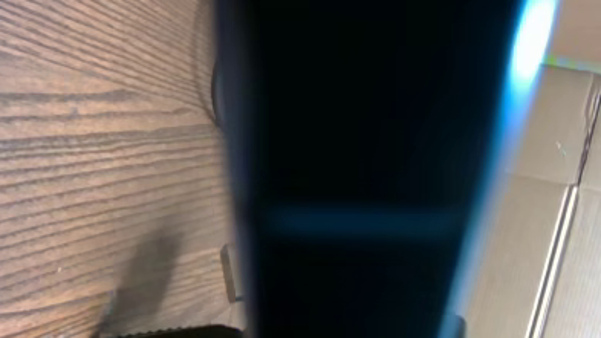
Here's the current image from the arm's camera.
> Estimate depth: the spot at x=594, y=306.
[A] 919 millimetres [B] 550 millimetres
[A]
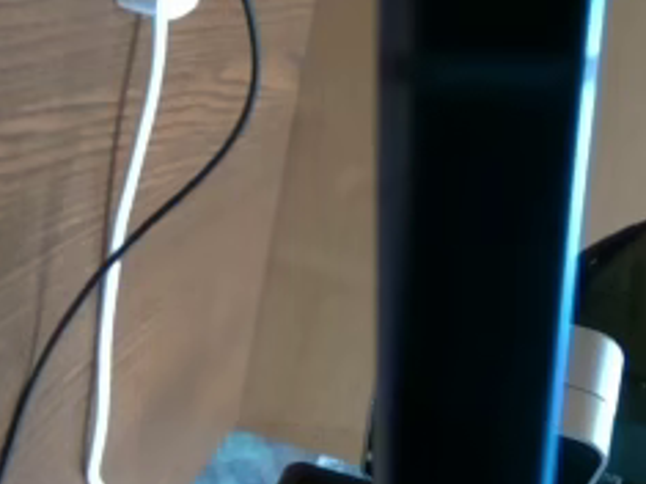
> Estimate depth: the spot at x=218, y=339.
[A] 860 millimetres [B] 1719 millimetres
[A]
